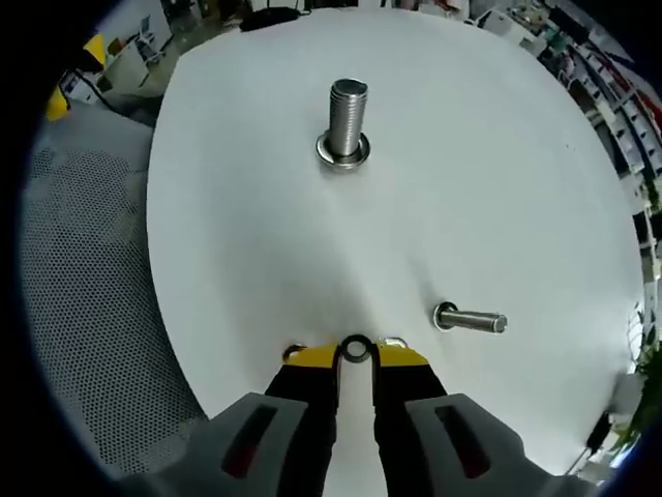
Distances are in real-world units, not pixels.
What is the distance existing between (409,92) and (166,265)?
28.0cm

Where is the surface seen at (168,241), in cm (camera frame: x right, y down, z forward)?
(-14.4, -0.6, 13.4)

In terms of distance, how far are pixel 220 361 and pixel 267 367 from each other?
0.036m

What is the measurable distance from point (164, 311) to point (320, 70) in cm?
27.7

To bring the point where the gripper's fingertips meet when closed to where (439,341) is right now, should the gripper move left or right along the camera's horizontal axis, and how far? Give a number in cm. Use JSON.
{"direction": "right", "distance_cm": 5.4}

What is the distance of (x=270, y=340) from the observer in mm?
128

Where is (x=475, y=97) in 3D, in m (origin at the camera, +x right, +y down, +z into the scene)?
(0.167, -0.195, 0.193)

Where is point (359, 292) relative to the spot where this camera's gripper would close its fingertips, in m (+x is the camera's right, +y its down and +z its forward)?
(-0.002, -0.028, 0.010)

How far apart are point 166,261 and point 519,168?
35.5 cm

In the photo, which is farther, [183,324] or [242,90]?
[242,90]

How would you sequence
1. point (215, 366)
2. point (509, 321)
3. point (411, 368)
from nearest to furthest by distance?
point (411, 368)
point (215, 366)
point (509, 321)

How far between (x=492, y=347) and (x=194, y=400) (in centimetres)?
24.3

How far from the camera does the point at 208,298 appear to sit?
5.09 inches

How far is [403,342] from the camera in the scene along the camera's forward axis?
0.434 feet

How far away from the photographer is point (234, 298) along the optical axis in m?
0.131

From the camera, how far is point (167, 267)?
0.130 metres

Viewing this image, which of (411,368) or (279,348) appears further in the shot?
(279,348)

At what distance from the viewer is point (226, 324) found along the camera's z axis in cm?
12.7

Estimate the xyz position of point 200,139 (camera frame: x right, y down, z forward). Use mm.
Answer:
(-139, -105, 155)

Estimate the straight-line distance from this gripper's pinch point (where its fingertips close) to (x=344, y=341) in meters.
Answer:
0.012

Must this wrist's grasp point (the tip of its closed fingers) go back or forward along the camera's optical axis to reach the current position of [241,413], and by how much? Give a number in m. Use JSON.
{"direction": "back", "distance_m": 0.080}

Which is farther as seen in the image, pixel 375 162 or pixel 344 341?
pixel 375 162

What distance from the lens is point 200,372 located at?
0.117 metres

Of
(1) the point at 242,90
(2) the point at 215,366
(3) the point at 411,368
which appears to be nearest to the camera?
(3) the point at 411,368

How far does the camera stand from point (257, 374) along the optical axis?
0.400 ft

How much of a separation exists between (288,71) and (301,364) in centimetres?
27.0

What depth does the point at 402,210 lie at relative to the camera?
0.495 ft
